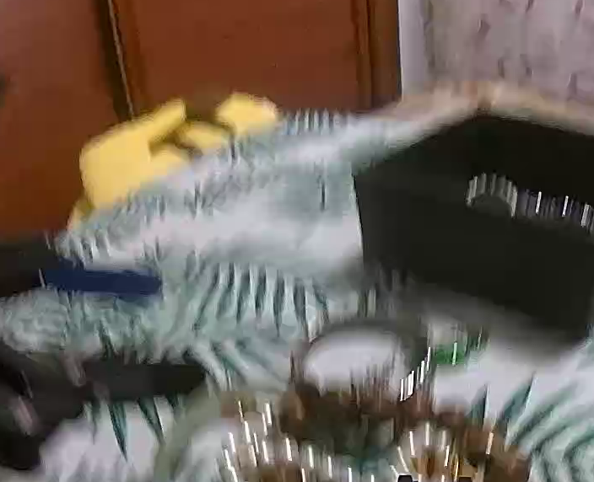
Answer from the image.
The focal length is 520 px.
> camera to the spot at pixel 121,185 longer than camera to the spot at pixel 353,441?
yes
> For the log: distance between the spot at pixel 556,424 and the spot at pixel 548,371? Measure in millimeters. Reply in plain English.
29 mm
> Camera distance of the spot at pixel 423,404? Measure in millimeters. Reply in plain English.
Maybe 169 mm.
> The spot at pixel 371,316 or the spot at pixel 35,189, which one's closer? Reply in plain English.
The closer one is the spot at pixel 371,316.
